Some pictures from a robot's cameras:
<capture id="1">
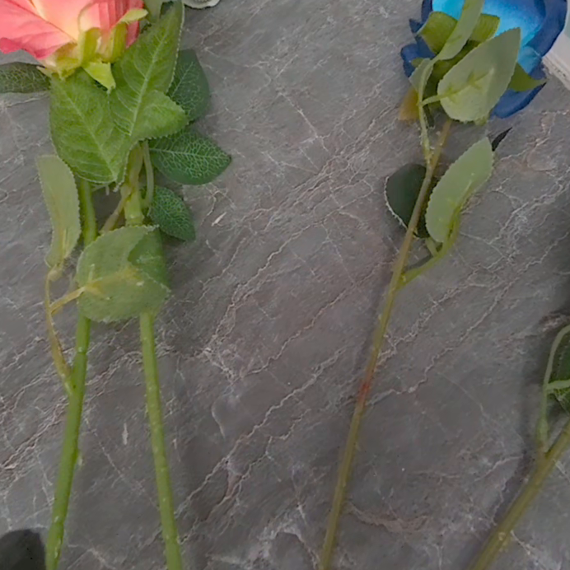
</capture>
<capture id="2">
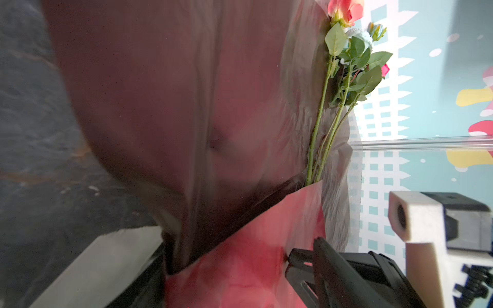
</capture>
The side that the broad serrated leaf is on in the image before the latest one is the left.
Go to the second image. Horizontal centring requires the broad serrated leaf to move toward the left.
